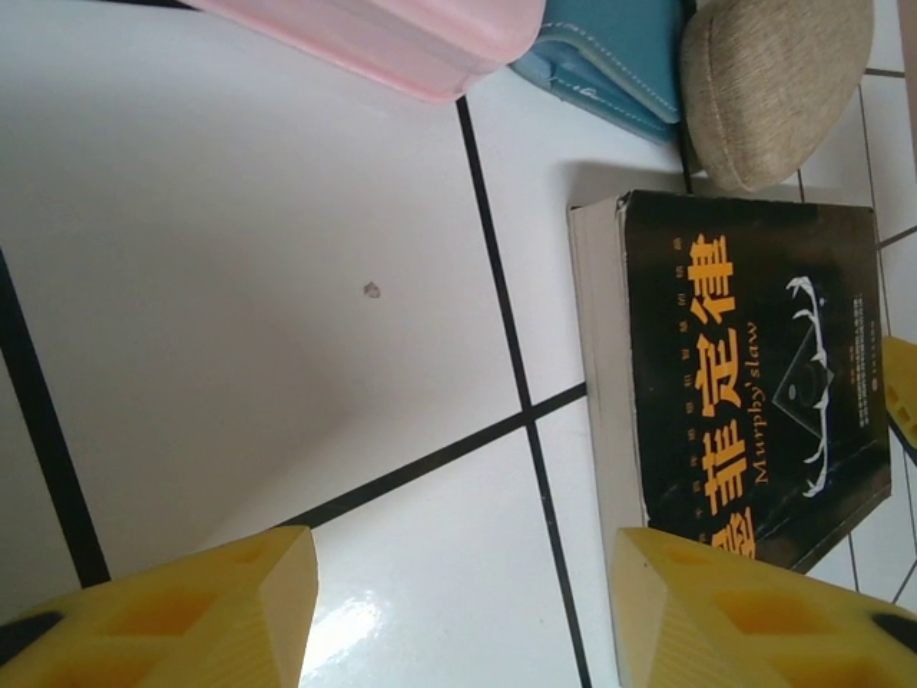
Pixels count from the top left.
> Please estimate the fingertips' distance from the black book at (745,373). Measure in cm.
14.0 cm.
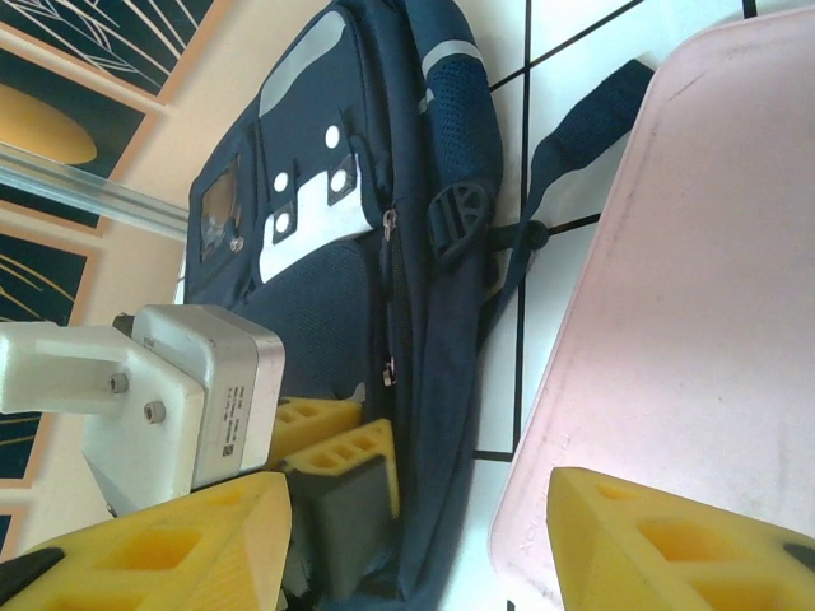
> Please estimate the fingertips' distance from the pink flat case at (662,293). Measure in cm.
10.4 cm.
